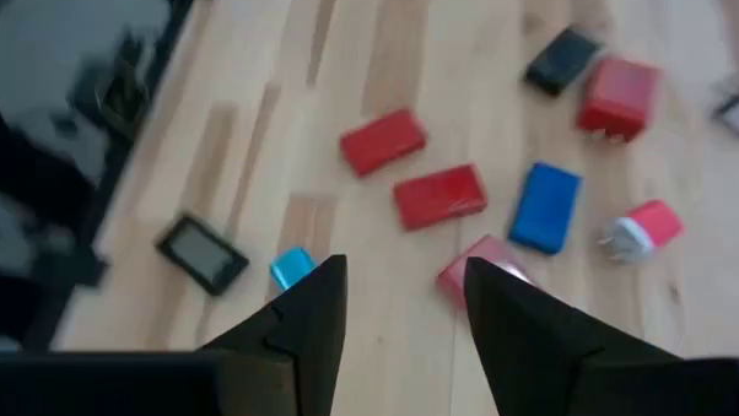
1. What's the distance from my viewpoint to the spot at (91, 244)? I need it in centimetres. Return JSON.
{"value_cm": 30.3}
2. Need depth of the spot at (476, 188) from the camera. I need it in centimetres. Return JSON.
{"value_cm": 29.1}
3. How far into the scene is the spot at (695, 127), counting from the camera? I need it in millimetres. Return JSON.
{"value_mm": 319}
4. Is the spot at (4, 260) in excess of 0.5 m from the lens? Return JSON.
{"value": false}
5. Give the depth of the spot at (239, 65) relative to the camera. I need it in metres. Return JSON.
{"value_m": 0.363}
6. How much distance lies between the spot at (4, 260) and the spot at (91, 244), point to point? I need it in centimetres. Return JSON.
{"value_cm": 5.3}
